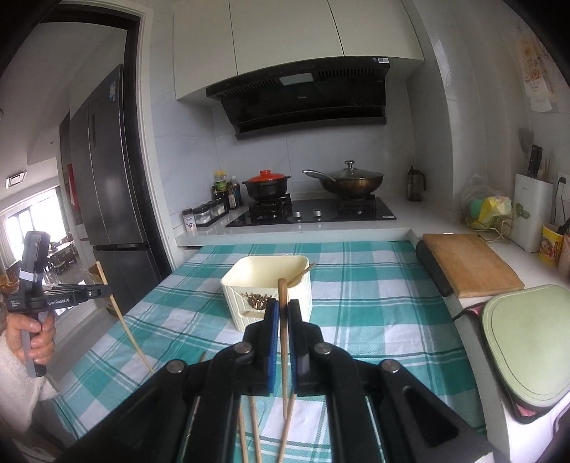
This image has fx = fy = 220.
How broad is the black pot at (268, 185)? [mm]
I'd estimate 211 mm.
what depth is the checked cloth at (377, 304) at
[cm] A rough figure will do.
I'd estimate 46 cm.
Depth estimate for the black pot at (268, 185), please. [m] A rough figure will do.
Depth: 1.03 m.
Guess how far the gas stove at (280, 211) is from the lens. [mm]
Depth: 1063 mm.
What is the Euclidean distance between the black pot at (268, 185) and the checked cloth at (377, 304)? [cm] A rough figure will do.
Roughly 77 cm.
